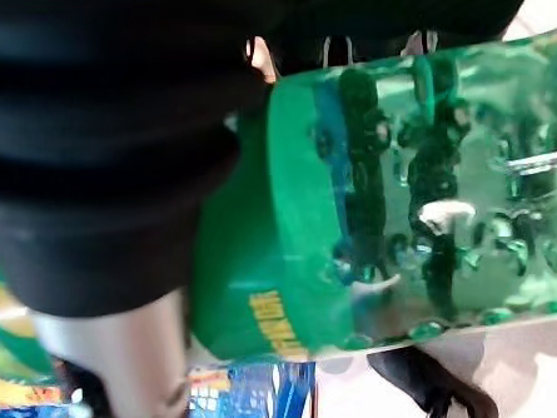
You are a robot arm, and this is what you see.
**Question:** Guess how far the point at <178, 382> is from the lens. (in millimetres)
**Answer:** Looks like 86mm.

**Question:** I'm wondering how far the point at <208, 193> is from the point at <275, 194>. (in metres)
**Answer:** Looks like 0.022m.

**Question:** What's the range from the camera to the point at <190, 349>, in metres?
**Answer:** Close to 0.092m.

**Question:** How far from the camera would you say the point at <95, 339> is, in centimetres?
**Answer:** About 7.3cm from the camera.

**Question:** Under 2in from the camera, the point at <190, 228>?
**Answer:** No

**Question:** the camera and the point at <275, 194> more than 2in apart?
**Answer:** Yes

